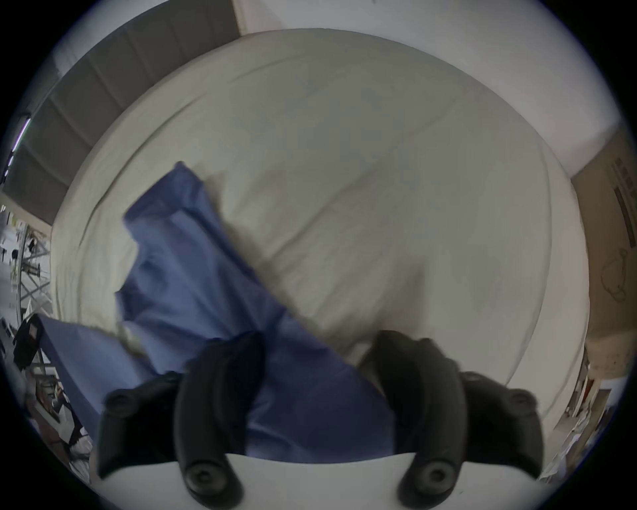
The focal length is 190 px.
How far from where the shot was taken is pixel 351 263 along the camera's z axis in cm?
10.9

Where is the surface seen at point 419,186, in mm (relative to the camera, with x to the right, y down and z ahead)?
(77, -53, 124)

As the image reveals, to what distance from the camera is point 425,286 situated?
105 mm

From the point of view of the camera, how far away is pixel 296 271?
109 mm

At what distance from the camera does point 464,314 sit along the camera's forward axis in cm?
9.9

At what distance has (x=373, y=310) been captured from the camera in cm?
10.2

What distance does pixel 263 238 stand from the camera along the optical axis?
0.114 meters

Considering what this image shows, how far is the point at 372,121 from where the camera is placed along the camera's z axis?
0.473 feet

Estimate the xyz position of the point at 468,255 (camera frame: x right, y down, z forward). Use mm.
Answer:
(110, 0, 110)

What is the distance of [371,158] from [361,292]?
0.332 feet

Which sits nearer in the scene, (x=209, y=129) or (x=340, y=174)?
(x=340, y=174)

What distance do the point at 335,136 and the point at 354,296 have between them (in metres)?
0.127

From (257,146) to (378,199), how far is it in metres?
0.107

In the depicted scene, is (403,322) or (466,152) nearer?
(403,322)

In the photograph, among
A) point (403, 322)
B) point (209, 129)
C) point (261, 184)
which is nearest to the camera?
point (403, 322)

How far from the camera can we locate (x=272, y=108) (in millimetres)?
151

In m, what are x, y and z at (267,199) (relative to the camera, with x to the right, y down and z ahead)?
(-0.034, -0.038, 0.121)

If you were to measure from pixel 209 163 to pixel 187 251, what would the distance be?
7.9cm

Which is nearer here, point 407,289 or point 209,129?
point 407,289

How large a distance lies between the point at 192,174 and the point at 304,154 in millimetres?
97

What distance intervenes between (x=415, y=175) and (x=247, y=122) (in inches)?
6.36

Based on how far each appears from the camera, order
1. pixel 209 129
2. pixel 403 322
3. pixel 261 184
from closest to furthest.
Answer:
pixel 403 322
pixel 261 184
pixel 209 129

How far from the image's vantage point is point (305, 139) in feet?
0.447
